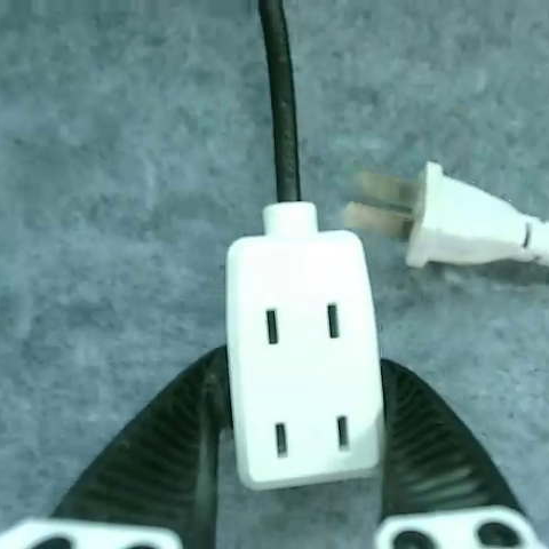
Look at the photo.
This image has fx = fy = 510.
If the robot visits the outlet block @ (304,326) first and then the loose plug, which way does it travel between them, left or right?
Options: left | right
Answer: right
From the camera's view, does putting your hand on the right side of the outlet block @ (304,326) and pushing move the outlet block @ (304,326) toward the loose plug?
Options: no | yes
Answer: no
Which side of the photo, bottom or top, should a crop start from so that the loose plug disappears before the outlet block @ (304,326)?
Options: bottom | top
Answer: top
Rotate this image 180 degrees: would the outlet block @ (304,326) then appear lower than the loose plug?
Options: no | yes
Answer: no
